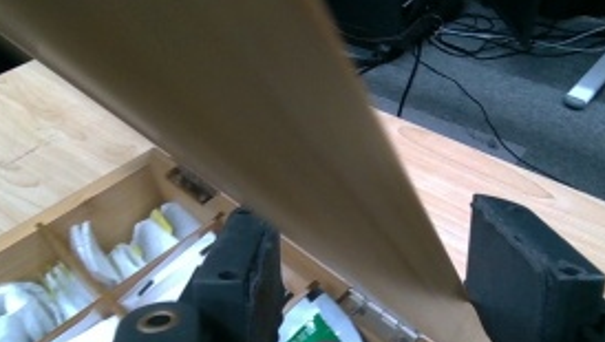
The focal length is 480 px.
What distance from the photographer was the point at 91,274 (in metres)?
0.239

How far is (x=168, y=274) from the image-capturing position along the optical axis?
24.1 centimetres

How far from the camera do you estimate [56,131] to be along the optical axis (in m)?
0.463

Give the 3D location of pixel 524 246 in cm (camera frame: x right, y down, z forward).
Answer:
(3.7, 1.2, 7.6)

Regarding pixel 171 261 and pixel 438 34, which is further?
pixel 438 34

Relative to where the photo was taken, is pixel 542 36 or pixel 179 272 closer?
pixel 179 272

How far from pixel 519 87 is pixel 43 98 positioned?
1.506 m

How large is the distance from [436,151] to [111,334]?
282mm

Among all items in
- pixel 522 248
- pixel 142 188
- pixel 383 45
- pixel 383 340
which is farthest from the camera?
pixel 383 45

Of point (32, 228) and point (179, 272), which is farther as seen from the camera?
point (32, 228)

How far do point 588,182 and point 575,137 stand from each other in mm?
196

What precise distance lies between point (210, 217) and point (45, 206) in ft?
0.637

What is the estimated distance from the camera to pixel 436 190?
36.2 centimetres

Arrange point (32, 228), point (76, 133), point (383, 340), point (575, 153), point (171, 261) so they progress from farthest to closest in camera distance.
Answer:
point (575, 153) > point (76, 133) > point (32, 228) > point (171, 261) > point (383, 340)

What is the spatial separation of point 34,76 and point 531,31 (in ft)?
4.907

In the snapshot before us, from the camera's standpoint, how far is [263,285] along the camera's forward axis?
79 millimetres

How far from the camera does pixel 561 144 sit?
4.506ft

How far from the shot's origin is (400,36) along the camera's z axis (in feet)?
5.624

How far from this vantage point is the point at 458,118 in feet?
4.948

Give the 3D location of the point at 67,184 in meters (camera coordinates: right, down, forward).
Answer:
(-0.192, 0.012, 0.404)

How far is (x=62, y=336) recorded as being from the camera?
0.214 metres

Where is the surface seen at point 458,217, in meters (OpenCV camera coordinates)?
(0.113, 0.034, 0.340)

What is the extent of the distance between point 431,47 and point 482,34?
0.726 ft
